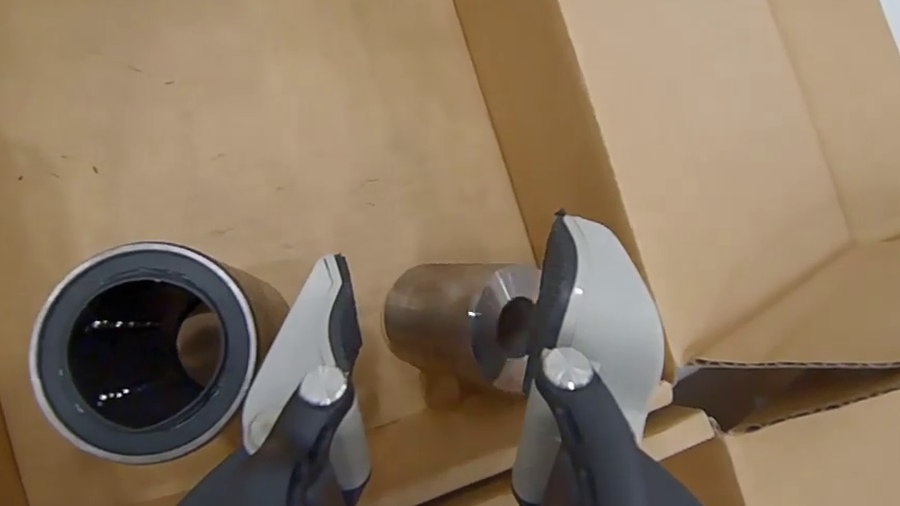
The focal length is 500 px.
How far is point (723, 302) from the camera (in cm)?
15.5
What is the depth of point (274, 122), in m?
0.192
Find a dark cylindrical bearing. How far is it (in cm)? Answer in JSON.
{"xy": [150, 341], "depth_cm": 15.0}
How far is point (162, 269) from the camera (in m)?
0.117
